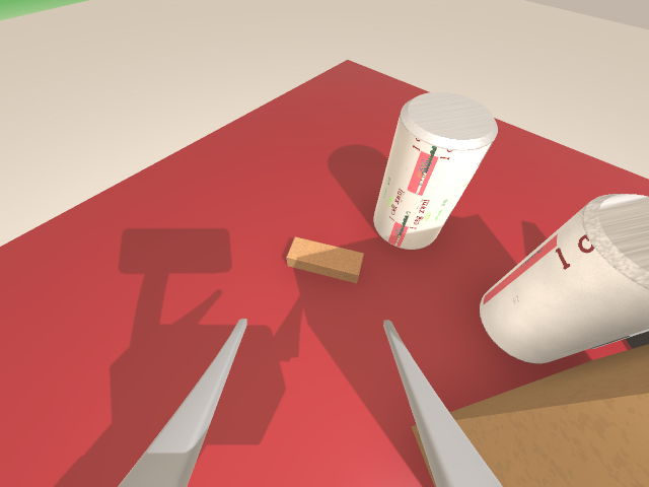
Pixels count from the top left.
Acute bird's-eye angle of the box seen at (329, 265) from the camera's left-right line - 15°
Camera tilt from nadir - 35°
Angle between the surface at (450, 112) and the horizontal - 0°
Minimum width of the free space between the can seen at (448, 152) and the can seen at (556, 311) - 0.063 m
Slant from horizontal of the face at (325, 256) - 0°
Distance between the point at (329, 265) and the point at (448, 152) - 0.125 m
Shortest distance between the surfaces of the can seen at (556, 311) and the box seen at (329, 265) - 0.104 m
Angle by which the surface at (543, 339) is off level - 90°
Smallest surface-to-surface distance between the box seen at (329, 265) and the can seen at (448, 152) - 0.033 m
